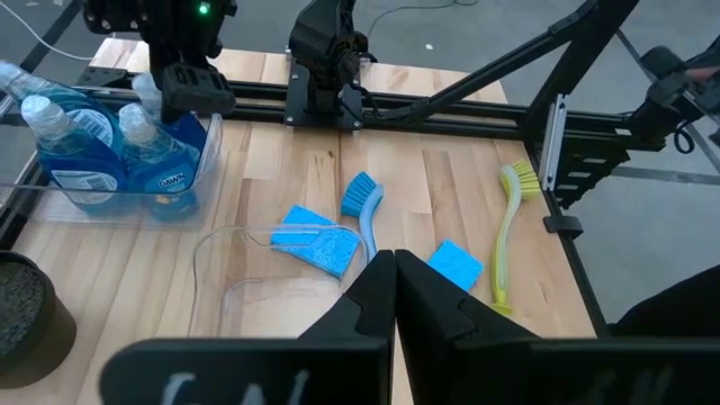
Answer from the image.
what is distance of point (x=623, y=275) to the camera 1.532 meters.
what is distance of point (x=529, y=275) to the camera 0.503 meters.
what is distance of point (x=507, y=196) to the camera 0.567 meters.
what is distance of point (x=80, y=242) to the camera 0.439 meters.
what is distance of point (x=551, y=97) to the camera 0.578 meters.
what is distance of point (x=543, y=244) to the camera 0.536 meters.
